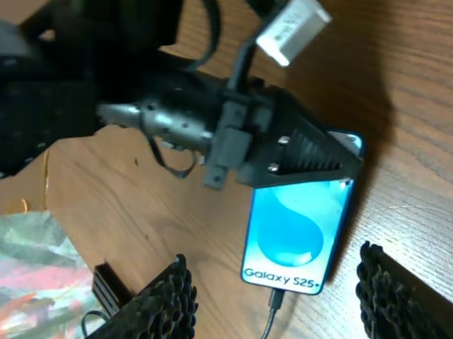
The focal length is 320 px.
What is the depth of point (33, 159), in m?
0.184
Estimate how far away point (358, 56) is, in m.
0.266
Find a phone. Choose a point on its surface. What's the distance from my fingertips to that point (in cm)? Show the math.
Where the fingertips would meet: at (263, 282), depth ≈ 9.5 cm
Phone: at (299, 210), depth ≈ 26.5 cm
Ahead = object depth − fingertip depth = 26.5 − 9.5 = 17.0 cm
Right of the fingertips ≈ 2.9 cm
Down from the fingertips ≈ 0.3 cm
Straight-line distance = √(ahead² + right² + down²) = √(17.0² + 2.9² + 0.3²) = 17.2 cm
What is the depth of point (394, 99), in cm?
25.0
